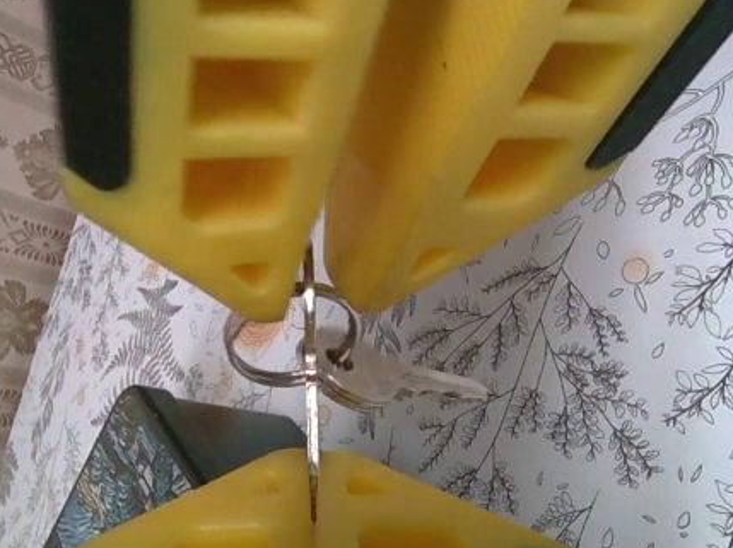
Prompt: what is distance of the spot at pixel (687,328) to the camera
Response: 219 mm

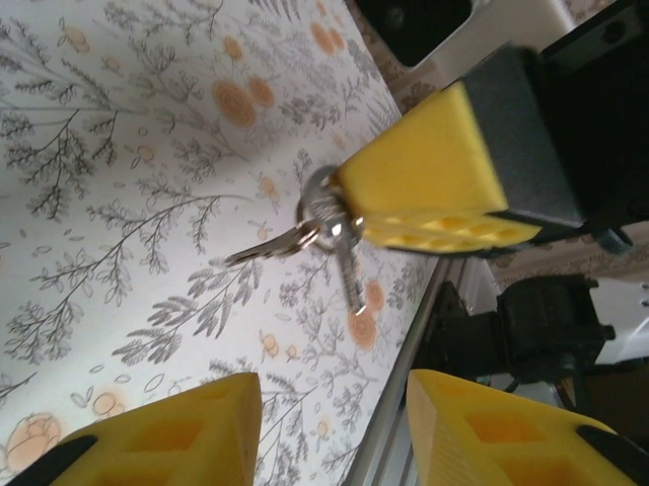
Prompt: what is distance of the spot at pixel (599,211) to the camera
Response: 123 mm

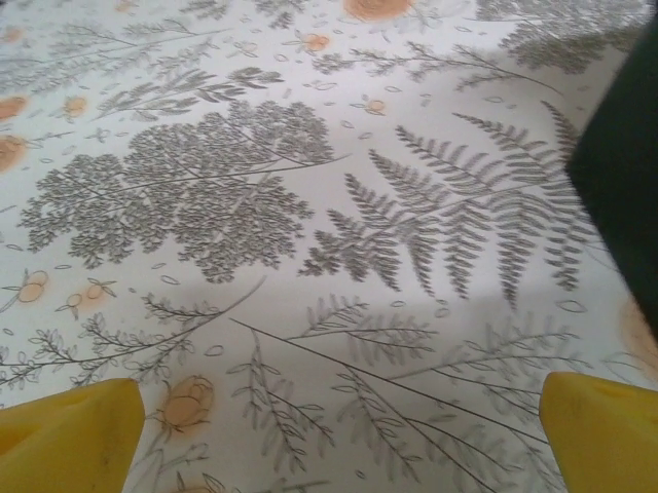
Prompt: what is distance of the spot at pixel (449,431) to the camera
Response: 130 mm

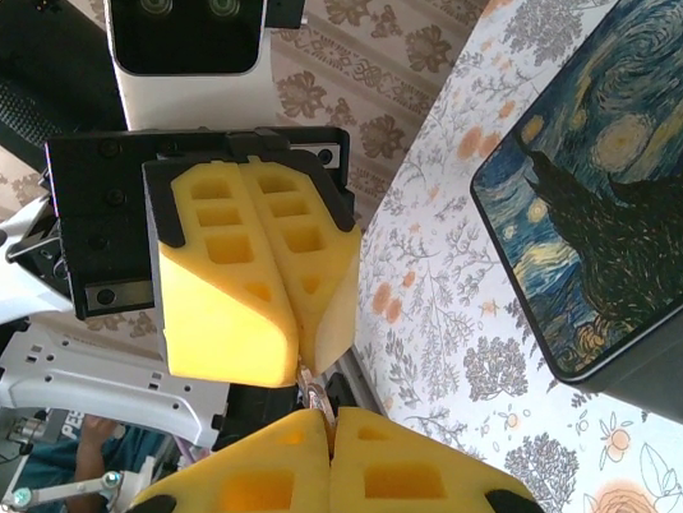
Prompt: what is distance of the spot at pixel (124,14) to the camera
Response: 125 mm

